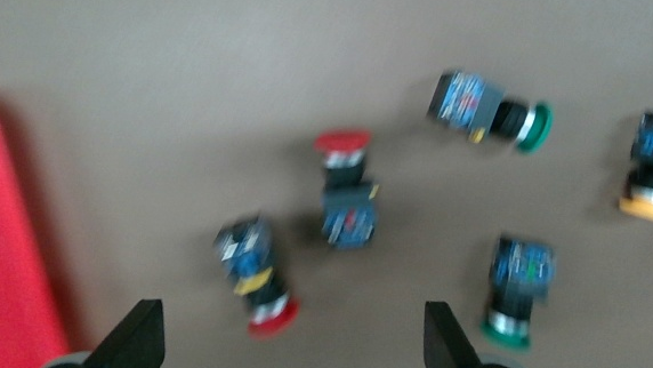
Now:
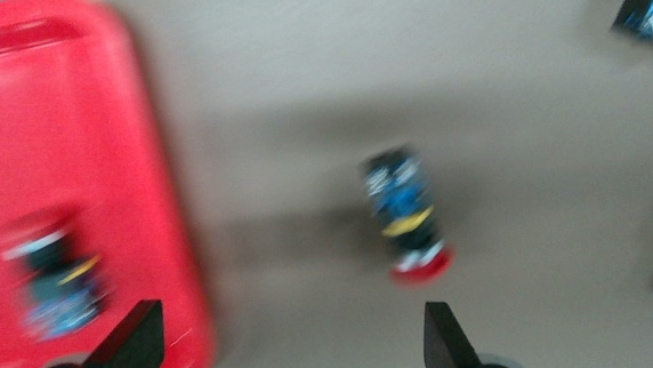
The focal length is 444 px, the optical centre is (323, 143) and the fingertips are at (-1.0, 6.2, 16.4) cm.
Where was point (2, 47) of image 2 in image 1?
out of view
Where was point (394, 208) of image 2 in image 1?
[242, 271]
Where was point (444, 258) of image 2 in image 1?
[290, 311]
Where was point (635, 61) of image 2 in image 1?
[448, 140]
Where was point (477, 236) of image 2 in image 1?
[322, 289]
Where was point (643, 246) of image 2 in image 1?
[466, 292]
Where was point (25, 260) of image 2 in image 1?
out of view
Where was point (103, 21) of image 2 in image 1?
out of view
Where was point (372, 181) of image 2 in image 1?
[225, 247]
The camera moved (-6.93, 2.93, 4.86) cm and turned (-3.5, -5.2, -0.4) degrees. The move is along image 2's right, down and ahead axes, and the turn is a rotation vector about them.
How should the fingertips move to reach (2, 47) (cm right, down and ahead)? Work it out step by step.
Match in image 1: out of view, so can't triangulate
Estimated depth ≈ 26.5 cm
Right of the camera ≈ -19.4 cm
Down from the camera ≈ -5.8 cm
From the fingertips = (right, down, depth) - fingertips = (-19.4, -5.8, 26.5) - (-1.0, 6.2, 16.4) = (-18.4, -12.0, 10.1) cm
Between the fingers? no
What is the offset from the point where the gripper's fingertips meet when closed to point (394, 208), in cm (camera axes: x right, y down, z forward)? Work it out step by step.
Match in image 1: (242, 271)
Lens distortion: small
Without the rotation = (242, 271) rotated by (3.5, 5.2, 0.4) degrees = (283, 240)
Parallax in x = 283 - 394 = -111 px
Pixels from centre = 283 - 323 = -40 px
Depth = (focal length × move right - pixels from centre × move ahead) / parallax = (444 × (-6.93) - (-40) × 4.86) / (-111) = (-3076.92 - (-194.4)) / (-111) = -2882.52 / (-111) = 26.0 cm
Right of the camera = (x - centre x) × depth / focal length = (394 - 323) × 26.0 / 444 = 4.2 cm
Down from the camera = (y - centre y) × depth / focal length = (208 - 143) × 26.0 / 444 = 3.8 cm
From the fingertips = (right, down, depth) - fingertips = (4.2, 3.8, 26.0) - (-1.0, 6.2, 16.4) = (5.2, -2.4, 9.6) cm
Between the fingers? no
